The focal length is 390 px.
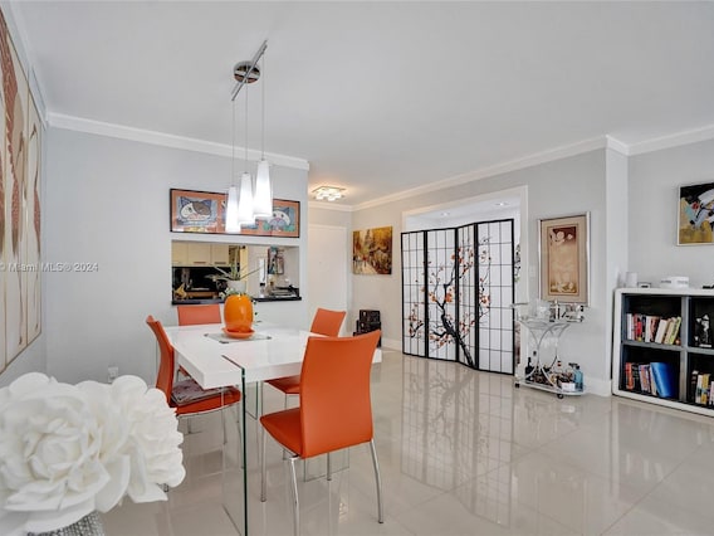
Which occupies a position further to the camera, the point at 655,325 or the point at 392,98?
the point at 655,325

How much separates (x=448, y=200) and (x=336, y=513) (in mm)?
4307

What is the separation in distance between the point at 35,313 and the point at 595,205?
4.84 metres

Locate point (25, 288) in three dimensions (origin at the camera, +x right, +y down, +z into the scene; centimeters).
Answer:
(-187, 12, 213)

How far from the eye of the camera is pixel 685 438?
9.89 ft

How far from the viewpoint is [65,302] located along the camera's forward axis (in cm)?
324

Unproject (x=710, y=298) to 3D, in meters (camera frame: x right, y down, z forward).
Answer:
(3.21, 0.28, 3.73)

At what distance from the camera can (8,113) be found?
65.8 inches

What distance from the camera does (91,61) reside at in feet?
7.91

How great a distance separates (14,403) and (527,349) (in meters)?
4.71

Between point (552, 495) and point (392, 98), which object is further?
point (392, 98)

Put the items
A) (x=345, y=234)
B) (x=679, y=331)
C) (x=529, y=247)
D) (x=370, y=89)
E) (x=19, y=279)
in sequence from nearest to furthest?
(x=19, y=279) → (x=370, y=89) → (x=679, y=331) → (x=529, y=247) → (x=345, y=234)

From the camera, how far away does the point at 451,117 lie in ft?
11.0

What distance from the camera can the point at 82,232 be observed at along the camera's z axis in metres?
3.31

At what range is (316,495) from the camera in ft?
7.12

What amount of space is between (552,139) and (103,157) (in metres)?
4.21

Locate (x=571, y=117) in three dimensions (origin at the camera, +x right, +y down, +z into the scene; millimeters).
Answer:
(1814, -1276, 3428)

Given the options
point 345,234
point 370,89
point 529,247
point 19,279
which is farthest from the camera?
point 345,234

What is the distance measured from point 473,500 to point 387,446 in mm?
773

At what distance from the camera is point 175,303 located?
3759 mm

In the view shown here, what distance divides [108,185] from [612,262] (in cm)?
486

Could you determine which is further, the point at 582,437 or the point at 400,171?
the point at 400,171

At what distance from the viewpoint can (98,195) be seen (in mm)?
3389
